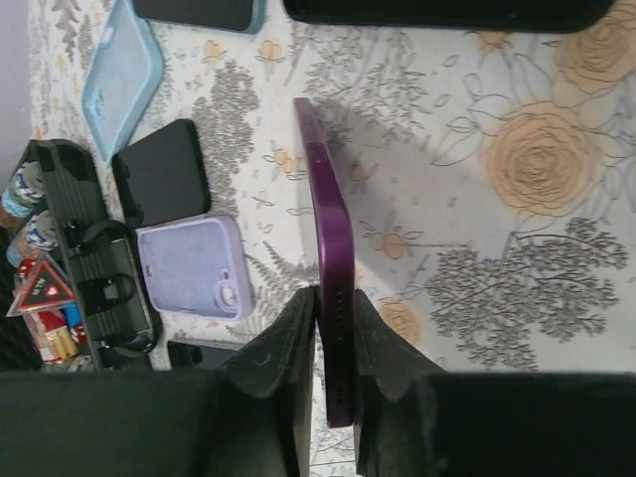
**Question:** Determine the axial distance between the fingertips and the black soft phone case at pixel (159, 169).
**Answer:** ~184mm

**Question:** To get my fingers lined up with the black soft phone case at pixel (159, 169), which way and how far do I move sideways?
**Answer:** 145mm left

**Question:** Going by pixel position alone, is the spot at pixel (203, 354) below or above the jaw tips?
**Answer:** below

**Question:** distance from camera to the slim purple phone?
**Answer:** ~95mm

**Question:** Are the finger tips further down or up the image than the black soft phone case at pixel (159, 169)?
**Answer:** down

